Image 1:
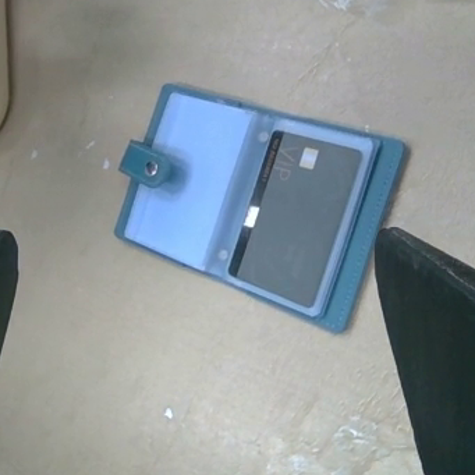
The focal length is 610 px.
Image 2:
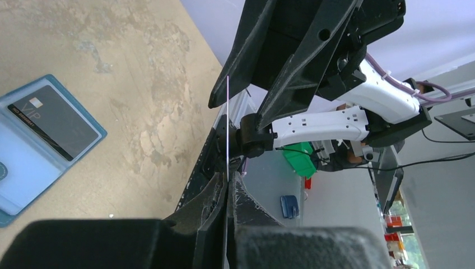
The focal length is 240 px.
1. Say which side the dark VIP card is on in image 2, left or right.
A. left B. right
A
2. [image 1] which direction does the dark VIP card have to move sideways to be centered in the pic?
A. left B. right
A
